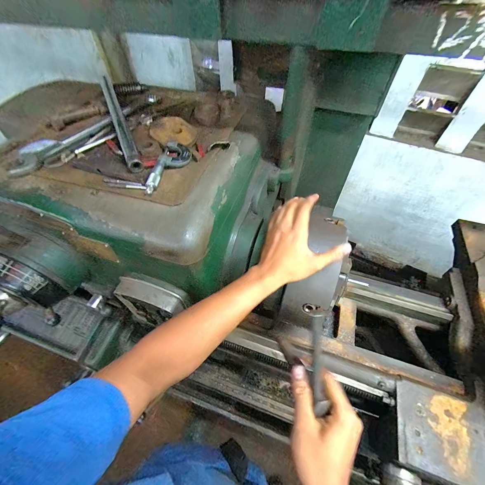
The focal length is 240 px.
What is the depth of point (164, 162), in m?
0.404
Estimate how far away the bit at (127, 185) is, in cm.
40.7
